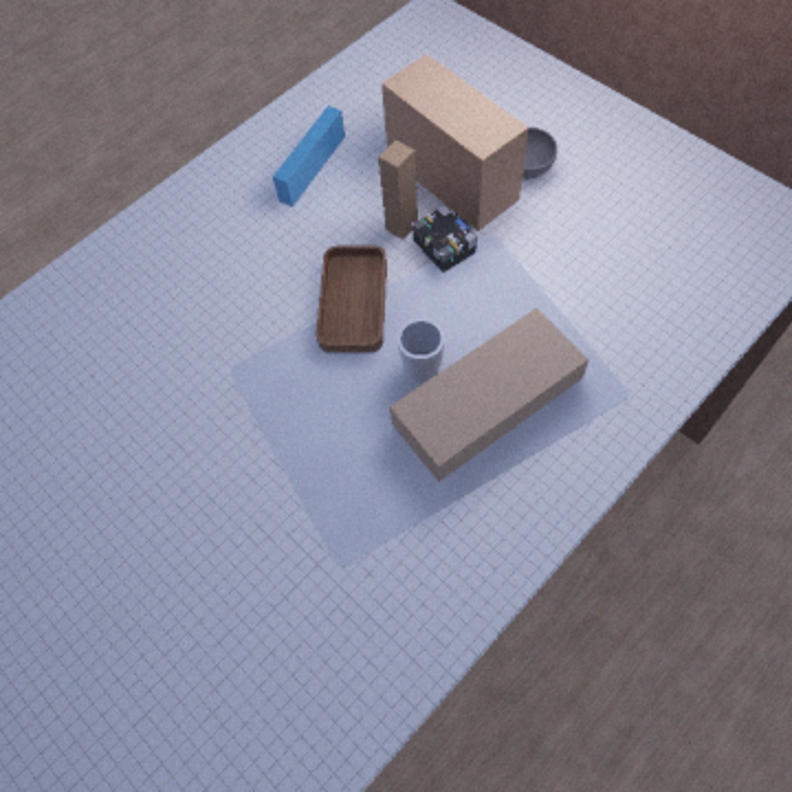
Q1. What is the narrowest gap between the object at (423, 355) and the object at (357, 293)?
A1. Approximately 3.8 cm

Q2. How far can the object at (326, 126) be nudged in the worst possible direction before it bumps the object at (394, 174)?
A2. Approximately 15.9 cm

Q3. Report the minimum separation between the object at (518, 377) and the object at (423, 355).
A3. Approximately 1.6 cm

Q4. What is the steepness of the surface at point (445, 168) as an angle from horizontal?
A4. Approximately 90 degrees

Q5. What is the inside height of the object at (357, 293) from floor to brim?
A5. Approximately 1.9 cm

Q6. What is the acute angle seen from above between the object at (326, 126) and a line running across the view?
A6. Approximately 62 degrees

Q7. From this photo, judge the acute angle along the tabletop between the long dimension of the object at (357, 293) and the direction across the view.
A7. Approximately 88 degrees

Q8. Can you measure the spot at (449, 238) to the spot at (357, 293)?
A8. Approximately 16.0 cm

